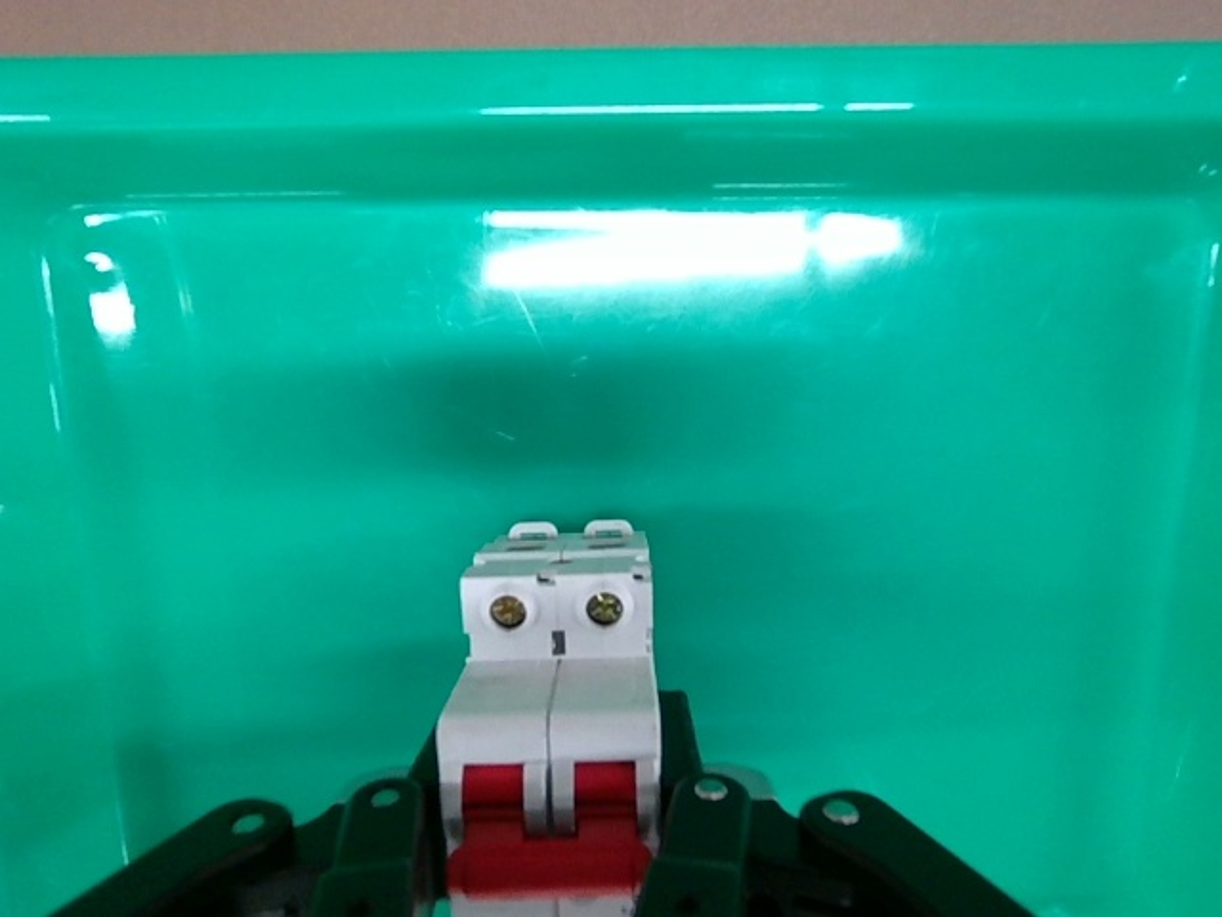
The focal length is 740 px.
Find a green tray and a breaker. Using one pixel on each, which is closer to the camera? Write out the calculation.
Green tray: pixel (854, 319), depth ~ 18.1 cm
Breaker: pixel (548, 726), depth ~ 12.2 cm
Depths: 12.2 < 18.1
Answer: breaker
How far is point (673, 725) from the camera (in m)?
0.14
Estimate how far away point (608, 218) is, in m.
0.18
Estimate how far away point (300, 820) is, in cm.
20.6
